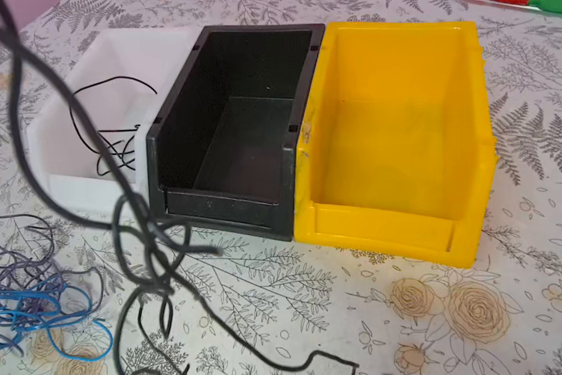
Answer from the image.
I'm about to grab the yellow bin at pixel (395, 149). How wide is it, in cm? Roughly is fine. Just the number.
12
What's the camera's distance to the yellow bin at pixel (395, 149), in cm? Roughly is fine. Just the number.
34
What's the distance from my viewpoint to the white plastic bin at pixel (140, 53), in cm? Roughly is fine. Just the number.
41
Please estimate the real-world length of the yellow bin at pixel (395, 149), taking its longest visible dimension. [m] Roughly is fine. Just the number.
0.18
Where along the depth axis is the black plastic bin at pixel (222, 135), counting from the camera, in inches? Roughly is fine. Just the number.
15
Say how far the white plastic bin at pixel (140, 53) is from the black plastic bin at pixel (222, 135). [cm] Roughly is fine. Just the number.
13
